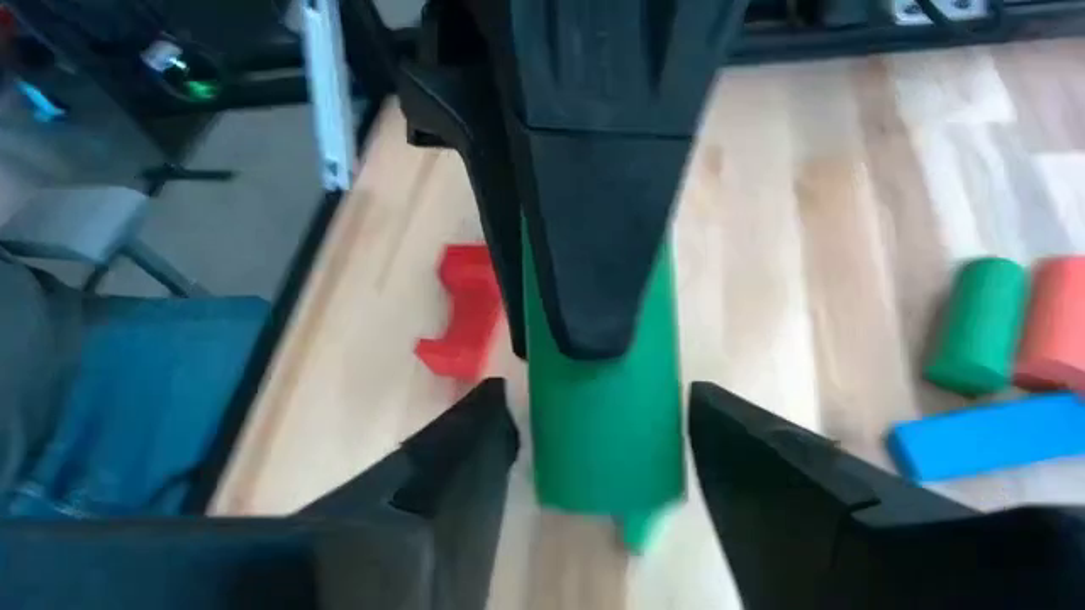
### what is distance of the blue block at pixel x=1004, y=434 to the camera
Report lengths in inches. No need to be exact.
9 inches

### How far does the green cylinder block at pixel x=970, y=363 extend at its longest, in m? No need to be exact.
0.07 meters

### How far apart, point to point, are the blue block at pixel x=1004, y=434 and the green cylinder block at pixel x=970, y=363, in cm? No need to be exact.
3 centimeters

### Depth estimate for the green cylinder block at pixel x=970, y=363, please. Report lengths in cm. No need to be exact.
24 centimeters

